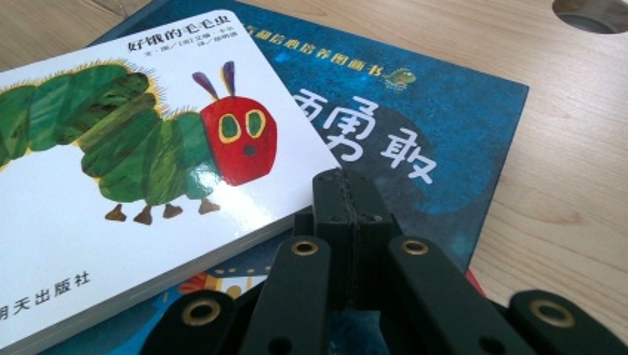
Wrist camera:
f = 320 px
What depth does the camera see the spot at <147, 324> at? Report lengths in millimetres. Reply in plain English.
The spot at <147, 324> sits 98 millimetres from the camera.

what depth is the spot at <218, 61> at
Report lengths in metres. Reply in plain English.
The camera is separated from the spot at <218, 61> by 0.15 metres.

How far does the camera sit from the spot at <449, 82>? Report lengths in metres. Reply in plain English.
The spot at <449, 82> is at a depth of 0.15 metres.

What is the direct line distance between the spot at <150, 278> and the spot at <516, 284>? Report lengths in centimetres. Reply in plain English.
The estimated distance from the spot at <516, 284> to the spot at <150, 278> is 13 centimetres.

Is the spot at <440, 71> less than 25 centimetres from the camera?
yes

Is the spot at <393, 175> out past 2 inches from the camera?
yes

